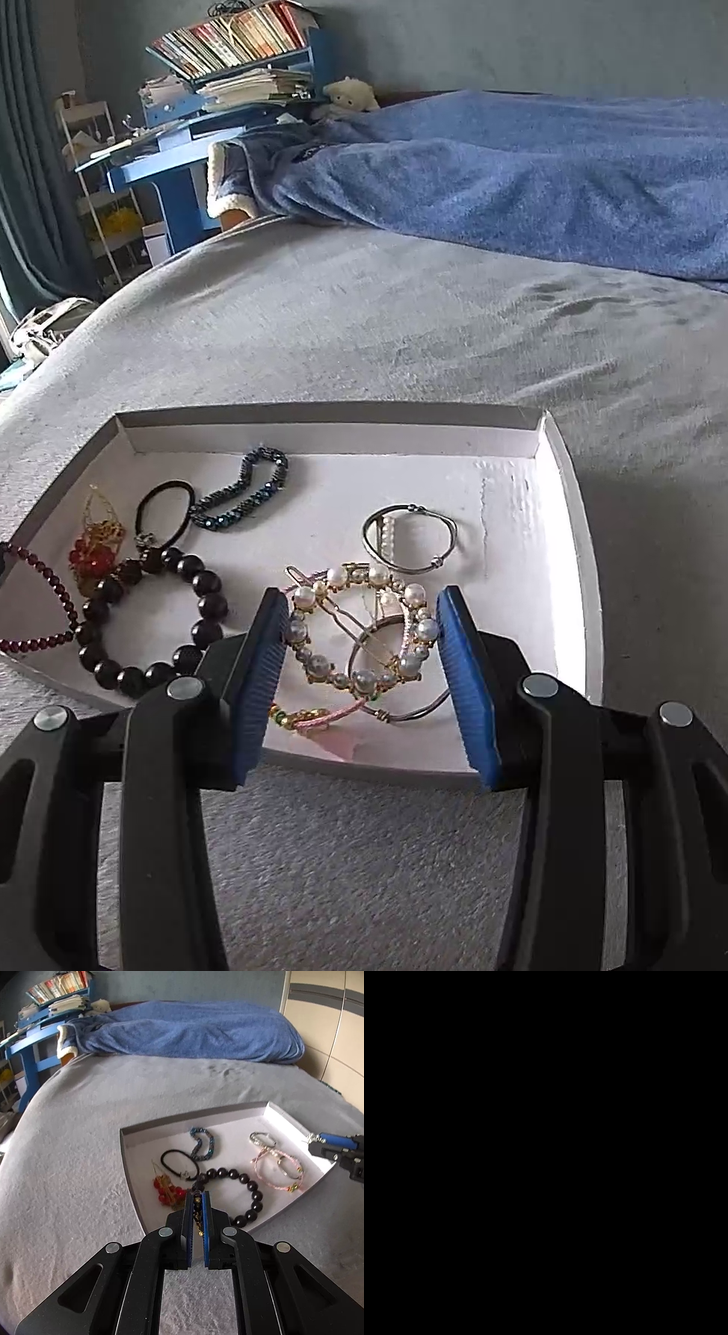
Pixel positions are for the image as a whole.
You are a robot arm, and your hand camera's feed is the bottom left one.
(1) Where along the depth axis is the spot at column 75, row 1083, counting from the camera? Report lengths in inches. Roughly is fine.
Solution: 17in
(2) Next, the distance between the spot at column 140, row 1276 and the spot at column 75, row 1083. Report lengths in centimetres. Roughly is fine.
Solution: 57cm
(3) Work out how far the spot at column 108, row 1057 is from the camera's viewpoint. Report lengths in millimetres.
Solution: 685mm
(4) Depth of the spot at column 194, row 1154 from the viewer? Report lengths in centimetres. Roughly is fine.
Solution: 24cm
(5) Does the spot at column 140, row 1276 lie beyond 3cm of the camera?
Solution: Yep
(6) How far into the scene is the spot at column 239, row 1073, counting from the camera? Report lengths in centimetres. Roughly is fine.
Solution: 56cm
